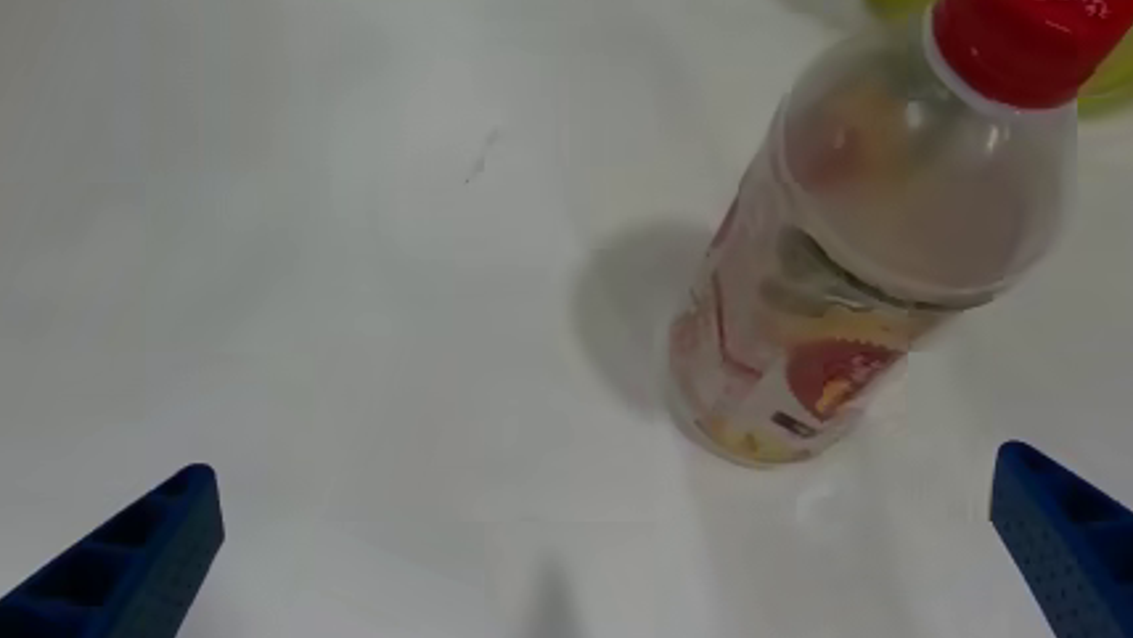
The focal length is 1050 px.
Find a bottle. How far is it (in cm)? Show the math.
Location: (888, 191)
Edge pixels: (802, 77), (1000, 291)
Apparent size = sqrt((1000 - 802)**2 + (291 - 77)**2) = 292 px
Actual size ~ 6.2 cm
Depth = focal length * actual size / apparent size = 1050 * 6.2 / 292 = 22.3 cm
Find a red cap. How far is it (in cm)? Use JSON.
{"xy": [1041, 3], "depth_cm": 17.5}
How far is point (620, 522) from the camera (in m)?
0.33
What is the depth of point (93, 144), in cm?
36.3
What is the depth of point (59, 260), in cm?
34.0
